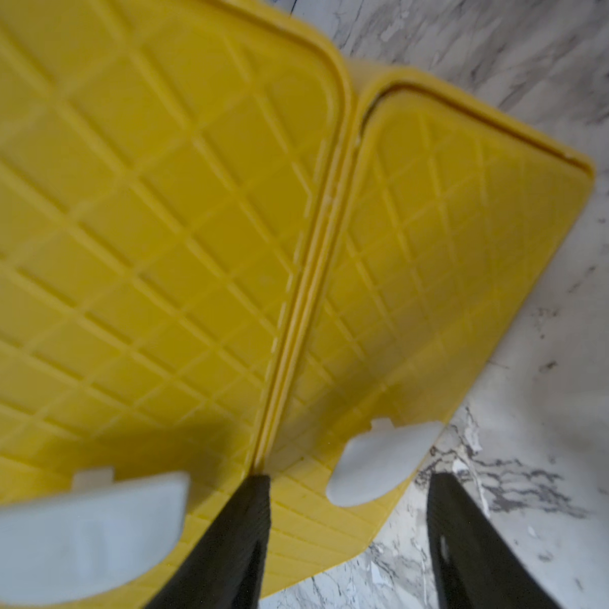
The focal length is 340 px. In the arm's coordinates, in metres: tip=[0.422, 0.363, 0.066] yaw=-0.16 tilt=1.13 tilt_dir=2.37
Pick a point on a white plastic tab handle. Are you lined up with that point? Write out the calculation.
White plastic tab handle: at (58, 548)
Where the gripper would land if lowered straight down: (341, 497)
Error right in the picture ~ -0.001 m
Error up in the picture ~ 0.004 m
Picture right, in the arm's axes = (cos(yaw), sin(yaw)) = (cos(-0.16), sin(-0.16)) = (0.987, -0.159)
Picture up, in the arm's axes = (-sin(yaw), cos(yaw)) = (0.159, 0.987)
Move = error right * picture right + error up * picture up = -0.001 * (0.987, -0.159) + 0.004 * (0.159, 0.987) = (0.000, 0.004) m
Target = tip + move = (0.422, 0.363) + (0.000, 0.004) = (0.422, 0.367) m
Length of the move = sqrt(0.000**2 + 0.004**2) = 0.004 m
Lined up (within 0.02 m)? 0.004 < 0.02, so yes
